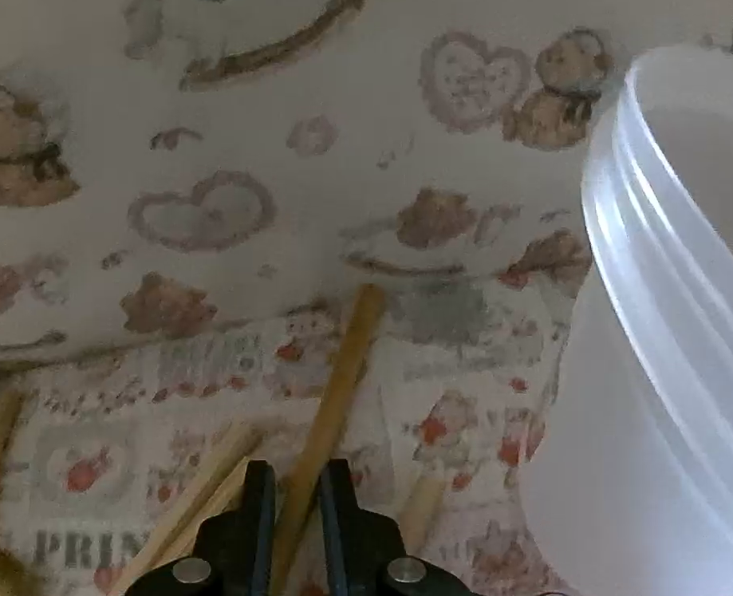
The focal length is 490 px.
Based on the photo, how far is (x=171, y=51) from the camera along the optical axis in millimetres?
81

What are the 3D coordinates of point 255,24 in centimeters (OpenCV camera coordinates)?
(-1.9, -5.3, 8.2)

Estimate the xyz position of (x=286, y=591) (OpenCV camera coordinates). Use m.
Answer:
(-0.019, 0.075, 0.108)

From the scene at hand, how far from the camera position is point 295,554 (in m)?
0.115

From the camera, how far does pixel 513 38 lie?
0.094 meters

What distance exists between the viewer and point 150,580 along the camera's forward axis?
0.066 metres

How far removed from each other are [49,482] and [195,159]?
11.2 cm

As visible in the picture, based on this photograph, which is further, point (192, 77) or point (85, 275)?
point (85, 275)

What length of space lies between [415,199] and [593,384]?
71 millimetres

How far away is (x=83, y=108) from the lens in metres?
0.084

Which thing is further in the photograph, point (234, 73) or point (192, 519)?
point (192, 519)

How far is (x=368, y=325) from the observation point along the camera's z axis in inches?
6.12

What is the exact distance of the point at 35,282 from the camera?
0.115 metres

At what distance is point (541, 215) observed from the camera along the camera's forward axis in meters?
0.142

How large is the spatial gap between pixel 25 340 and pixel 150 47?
0.353ft

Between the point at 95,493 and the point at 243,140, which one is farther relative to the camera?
the point at 95,493

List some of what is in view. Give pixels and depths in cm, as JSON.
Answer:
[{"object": "cloth-covered back wall", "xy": [218, 131], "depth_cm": 9.8}]

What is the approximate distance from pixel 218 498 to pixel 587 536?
0.308 ft
